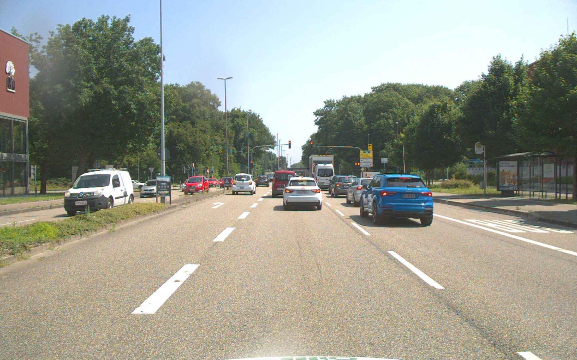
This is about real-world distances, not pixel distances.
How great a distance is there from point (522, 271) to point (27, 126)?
49660 millimetres

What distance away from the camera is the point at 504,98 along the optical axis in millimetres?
31075

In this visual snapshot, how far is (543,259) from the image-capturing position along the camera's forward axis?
30.3 ft

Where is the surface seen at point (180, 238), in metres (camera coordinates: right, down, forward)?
(-2.79, 1.44, 11.95)

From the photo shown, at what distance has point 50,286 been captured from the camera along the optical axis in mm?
6760

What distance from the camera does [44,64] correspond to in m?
39.9

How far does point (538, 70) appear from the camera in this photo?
25.5 metres

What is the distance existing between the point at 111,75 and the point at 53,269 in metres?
38.1

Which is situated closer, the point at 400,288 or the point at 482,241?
the point at 400,288

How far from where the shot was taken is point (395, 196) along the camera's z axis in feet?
48.8

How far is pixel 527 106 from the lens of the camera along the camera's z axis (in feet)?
81.4

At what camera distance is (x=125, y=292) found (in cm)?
644

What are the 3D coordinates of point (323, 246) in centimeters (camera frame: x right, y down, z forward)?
(67, 146, 1075)

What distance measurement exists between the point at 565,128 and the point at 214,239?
2117cm

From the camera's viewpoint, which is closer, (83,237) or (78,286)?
(78,286)

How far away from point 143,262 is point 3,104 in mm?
42477

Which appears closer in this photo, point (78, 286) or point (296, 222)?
point (78, 286)

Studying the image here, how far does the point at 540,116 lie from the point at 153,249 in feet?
68.0

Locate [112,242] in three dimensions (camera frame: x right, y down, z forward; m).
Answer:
(-4.06, 1.41, 10.91)

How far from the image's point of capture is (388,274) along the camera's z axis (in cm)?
767

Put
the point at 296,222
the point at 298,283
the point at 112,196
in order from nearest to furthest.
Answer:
the point at 298,283 → the point at 296,222 → the point at 112,196

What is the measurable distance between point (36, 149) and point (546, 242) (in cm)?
5501

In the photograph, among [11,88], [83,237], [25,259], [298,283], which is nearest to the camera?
[298,283]
